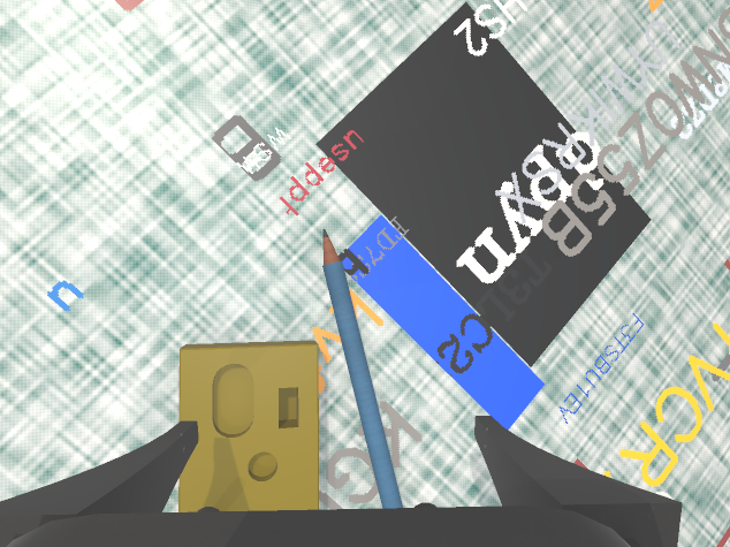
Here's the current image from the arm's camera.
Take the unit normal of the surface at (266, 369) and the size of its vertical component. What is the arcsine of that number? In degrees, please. 90
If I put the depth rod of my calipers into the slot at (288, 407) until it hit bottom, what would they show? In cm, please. 1
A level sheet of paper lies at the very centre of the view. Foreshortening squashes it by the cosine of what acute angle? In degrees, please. 13
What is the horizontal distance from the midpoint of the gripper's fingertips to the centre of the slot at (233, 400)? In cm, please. 3
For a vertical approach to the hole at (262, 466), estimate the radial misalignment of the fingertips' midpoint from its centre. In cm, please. 3
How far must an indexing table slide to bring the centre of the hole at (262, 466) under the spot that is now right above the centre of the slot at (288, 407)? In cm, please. 2
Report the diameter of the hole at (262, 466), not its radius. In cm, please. 1
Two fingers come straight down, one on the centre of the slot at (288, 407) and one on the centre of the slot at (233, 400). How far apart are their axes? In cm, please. 2
